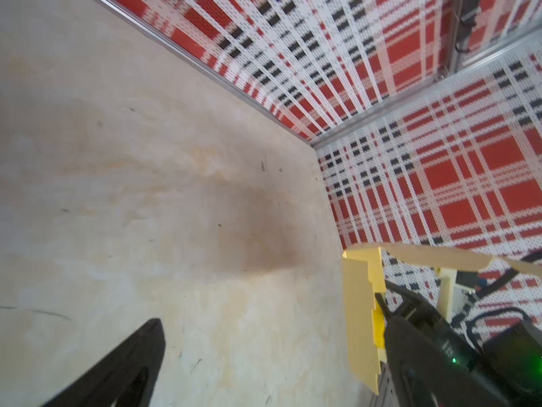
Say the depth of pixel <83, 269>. Roughly 20.0 cm.
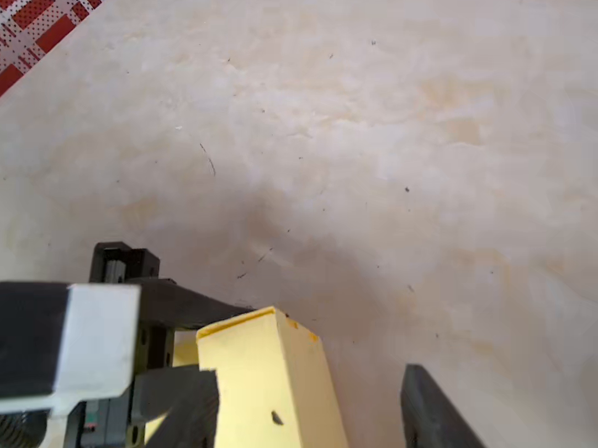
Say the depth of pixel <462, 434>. Roughly 7.5 cm.
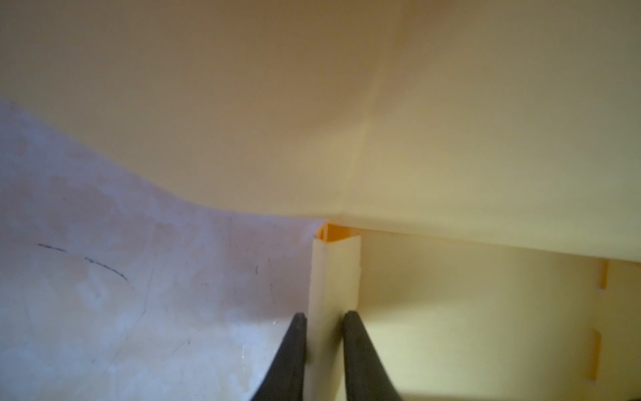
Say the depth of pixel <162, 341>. Roughly 11.6 cm.
